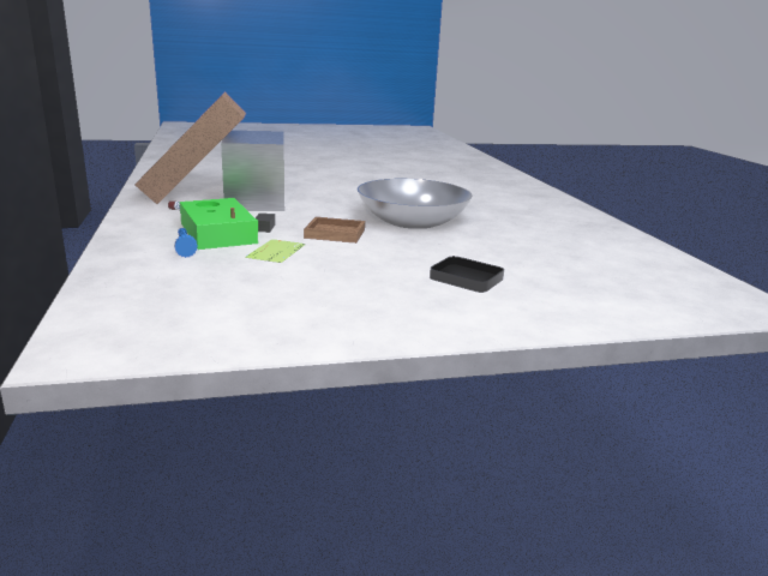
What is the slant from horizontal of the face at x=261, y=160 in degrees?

90°

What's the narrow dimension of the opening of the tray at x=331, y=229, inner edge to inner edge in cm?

5.8 cm

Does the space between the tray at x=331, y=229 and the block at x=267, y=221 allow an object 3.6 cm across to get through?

yep

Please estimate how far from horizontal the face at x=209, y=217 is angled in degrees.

1°

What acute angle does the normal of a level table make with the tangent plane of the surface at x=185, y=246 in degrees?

0°

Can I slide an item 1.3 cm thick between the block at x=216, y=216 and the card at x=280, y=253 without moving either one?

nope

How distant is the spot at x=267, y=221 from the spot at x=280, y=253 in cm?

10.2 cm

